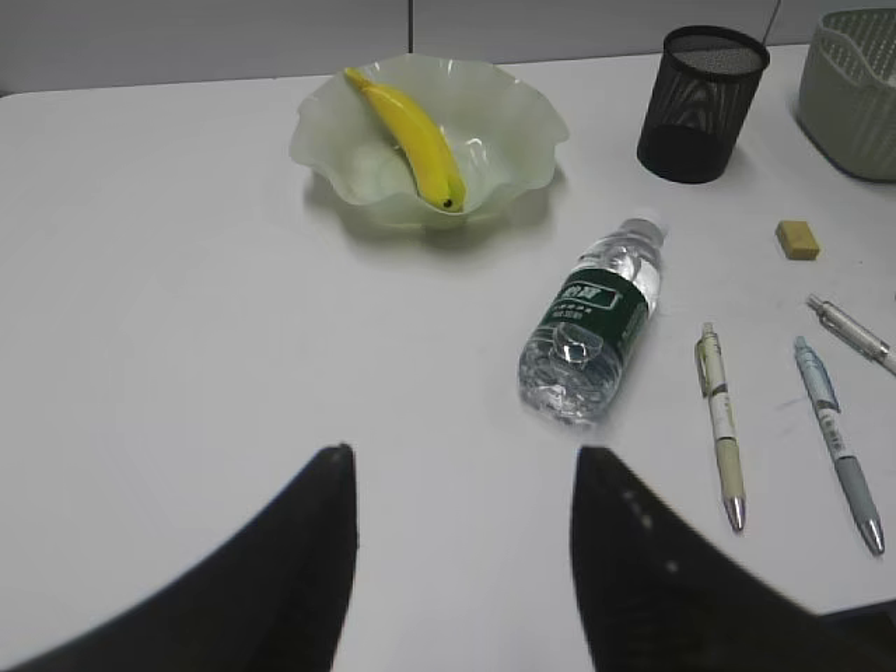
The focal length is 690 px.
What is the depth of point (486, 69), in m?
0.59
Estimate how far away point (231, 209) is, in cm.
53.5
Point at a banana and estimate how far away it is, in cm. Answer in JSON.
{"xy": [413, 140], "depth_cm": 54.3}
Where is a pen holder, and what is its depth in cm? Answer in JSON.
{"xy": [700, 105], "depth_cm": 53.7}
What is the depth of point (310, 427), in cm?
40.3
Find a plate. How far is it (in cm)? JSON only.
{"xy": [525, 126], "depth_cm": 57.3}
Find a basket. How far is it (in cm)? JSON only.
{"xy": [854, 84], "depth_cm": 55.7}
